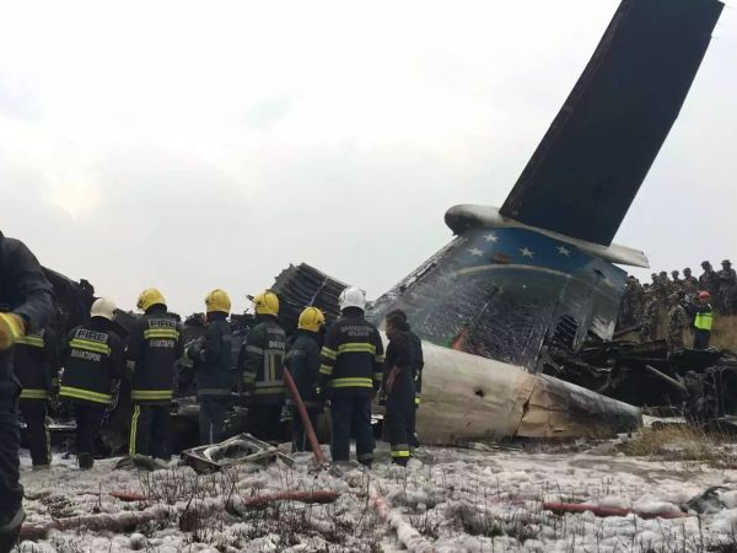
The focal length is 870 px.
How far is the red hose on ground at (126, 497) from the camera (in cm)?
533.0
